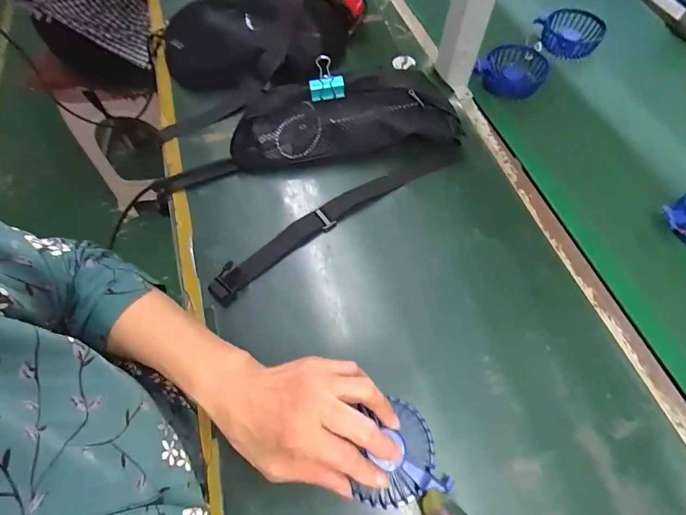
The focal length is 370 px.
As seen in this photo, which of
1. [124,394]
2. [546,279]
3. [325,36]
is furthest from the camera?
[325,36]

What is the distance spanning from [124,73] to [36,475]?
93.4 centimetres

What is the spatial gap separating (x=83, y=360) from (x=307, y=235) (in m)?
0.244

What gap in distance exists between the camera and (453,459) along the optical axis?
1.072 feet

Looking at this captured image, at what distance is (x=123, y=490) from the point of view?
0.825 ft

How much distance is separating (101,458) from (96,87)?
998 mm

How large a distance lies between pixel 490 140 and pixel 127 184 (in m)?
1.148

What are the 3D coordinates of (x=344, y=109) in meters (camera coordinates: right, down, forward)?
(0.002, -0.180, 0.445)

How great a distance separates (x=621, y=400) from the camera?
0.340m

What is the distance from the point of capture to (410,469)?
29.9cm

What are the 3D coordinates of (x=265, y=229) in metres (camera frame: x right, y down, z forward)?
(-0.093, -0.033, 0.435)

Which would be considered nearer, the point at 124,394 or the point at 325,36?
the point at 124,394

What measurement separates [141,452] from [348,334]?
0.204 metres

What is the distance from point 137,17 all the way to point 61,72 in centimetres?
26.4

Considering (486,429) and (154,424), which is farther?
(486,429)

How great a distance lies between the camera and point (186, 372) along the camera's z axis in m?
0.309

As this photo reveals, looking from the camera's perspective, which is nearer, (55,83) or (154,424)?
(154,424)

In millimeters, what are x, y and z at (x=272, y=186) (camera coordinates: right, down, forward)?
(-90, -90, 463)

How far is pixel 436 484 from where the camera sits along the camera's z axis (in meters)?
0.305

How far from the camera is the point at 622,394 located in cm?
34.3

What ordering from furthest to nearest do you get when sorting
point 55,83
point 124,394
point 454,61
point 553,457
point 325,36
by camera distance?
1. point 55,83
2. point 325,36
3. point 454,61
4. point 553,457
5. point 124,394

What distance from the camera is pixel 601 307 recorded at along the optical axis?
1.260 feet

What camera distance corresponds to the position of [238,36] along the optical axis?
0.520 metres
